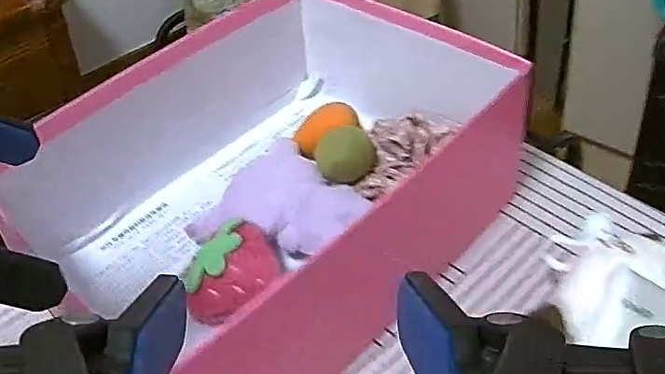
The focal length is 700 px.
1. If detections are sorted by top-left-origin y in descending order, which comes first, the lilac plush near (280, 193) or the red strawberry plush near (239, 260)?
the red strawberry plush
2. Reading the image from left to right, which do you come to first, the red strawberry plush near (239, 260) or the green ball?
the red strawberry plush
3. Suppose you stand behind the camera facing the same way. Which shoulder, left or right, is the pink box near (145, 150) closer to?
left
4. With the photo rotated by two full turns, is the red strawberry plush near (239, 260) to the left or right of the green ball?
left
